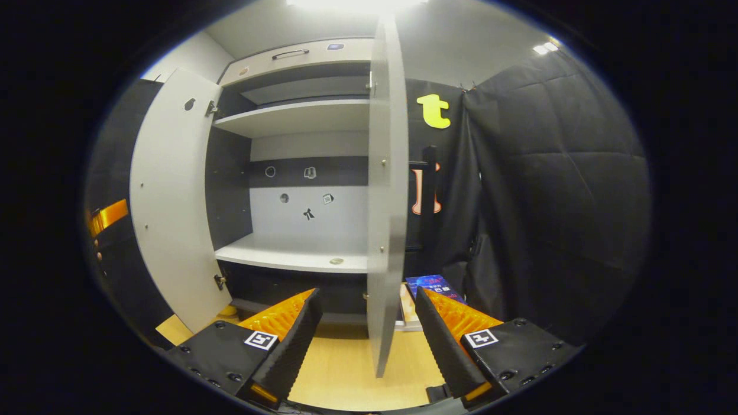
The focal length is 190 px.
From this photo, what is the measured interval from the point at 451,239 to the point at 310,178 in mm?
838

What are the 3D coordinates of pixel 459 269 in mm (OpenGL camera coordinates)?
(537, -410, -976)

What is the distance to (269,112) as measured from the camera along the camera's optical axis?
0.337m

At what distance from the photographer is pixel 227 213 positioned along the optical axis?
44.3 centimetres

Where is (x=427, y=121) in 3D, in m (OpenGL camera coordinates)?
(0.330, 0.552, -0.935)

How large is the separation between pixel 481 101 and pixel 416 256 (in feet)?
3.596

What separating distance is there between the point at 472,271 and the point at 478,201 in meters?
0.447

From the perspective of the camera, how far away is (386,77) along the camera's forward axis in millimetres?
143

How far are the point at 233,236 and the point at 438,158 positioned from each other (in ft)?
3.325

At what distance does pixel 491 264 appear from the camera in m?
0.801

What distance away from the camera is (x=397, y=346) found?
49.4 cm

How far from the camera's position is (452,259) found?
3.269 feet

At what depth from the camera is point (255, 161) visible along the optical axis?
21.45 inches

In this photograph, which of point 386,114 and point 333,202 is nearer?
point 386,114

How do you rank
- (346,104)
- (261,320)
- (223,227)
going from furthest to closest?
(223,227), (346,104), (261,320)

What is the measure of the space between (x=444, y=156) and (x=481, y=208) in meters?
0.382

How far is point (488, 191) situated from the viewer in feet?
2.784

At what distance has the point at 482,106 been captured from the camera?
78.1 centimetres

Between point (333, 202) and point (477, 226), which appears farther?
point (477, 226)

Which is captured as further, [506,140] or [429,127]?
[429,127]

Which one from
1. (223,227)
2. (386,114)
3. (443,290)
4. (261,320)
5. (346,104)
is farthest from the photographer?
(443,290)

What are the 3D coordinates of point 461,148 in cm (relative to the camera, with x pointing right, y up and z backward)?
(53.3, 38.8, -95.7)

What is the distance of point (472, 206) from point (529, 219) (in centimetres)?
37.1
